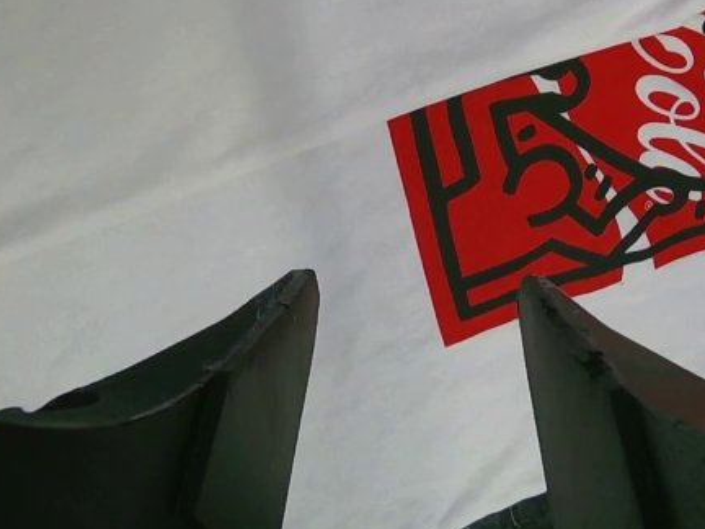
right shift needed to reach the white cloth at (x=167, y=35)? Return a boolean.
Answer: False
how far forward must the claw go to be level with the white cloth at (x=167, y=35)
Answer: 119 millimetres.
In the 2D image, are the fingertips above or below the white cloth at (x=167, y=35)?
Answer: Below.
